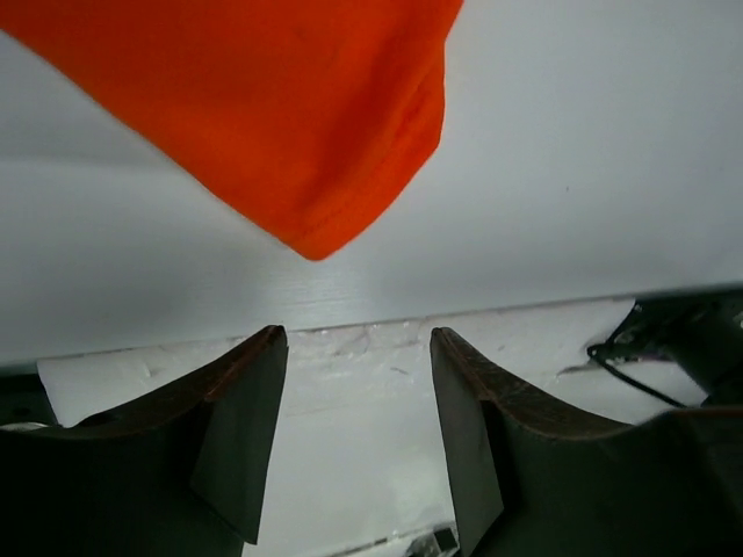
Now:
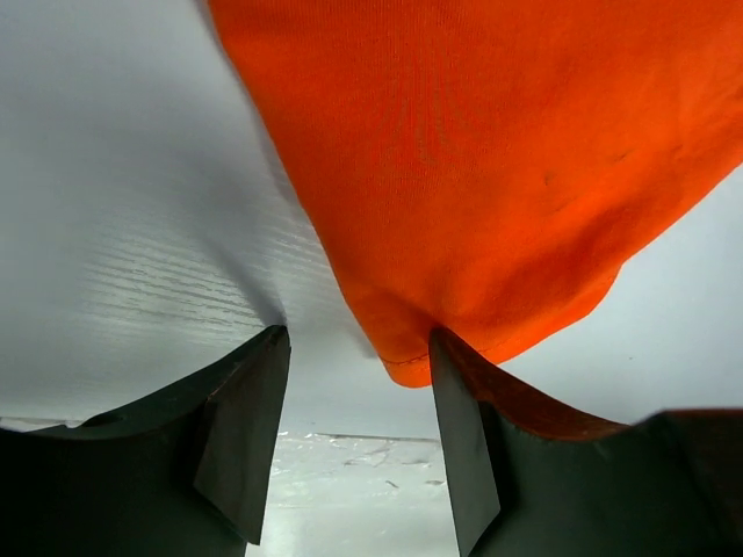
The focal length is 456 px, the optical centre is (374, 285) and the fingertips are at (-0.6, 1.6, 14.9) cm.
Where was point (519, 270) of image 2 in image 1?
[336, 123]
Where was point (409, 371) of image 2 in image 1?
[310, 245]
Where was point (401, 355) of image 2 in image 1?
[291, 230]
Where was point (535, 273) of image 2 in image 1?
[348, 119]
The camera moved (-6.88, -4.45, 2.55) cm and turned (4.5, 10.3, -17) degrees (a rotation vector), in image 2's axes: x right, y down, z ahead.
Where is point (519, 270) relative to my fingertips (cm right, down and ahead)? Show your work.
Match in image 1: (336, 123)
Lens distortion: small
Corrected for the turn = (336, 123) rotated by (-4.5, -10.3, 17) degrees = (299, 143)
Parallax in x = 299 - 519 = -220 px
Pixels from centre = 299 - 374 = -75 px
Depth = (focal length × move right - pixels from centre × move ahead) / parallax = (456 × (-6.88) - (-75) × 2.55) / (-220) = (-3137.28 - (-191.25)) / (-220) = -2946.03 / (-220) = 13.4 cm
Right of the camera = (x - centre x) × depth / focal length = (519 - 374) × 13.4 / 456 = 4.3 cm
Down from the camera = (y - centre y) × depth / focal length = (270 - 285) × 13.4 / 456 = -0.4 cm
Offset = (right, down, depth) - fingertips = (4.3, -0.4, 13.4) - (-0.6, 1.6, 14.9) = (4.9, -2.0, -1.5) cm
Between the fingers? no
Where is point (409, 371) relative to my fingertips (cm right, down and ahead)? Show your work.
Match in image 1: (310, 245)
Lens distortion: small
Corrected for the turn = (310, 245) rotated by (-4.5, -10.3, 17) degrees = (235, 250)
Parallax in x = 235 - 409 = -174 px
Pixels from centre = 235 - 374 = -139 px
Depth = (focal length × move right - pixels from centre × move ahead) / parallax = (456 × (-6.88) - (-139) × 2.55) / (-174) = (-3137.28 - (-354.45)) / (-174) = -2782.83 / (-174) = 16.0 cm
Right of the camera = (x - centre x) × depth / focal length = (409 - 374) × 16.0 / 456 = 1.2 cm
Down from the camera = (y - centre y) × depth / focal length = (371 - 285) × 16.0 / 456 = 3.0 cm
Offset = (right, down, depth) - fingertips = (1.2, 3.0, 16.0) - (-0.6, 1.6, 14.9) = (1.8, 1.4, 1.1) cm
Between the fingers? maybe
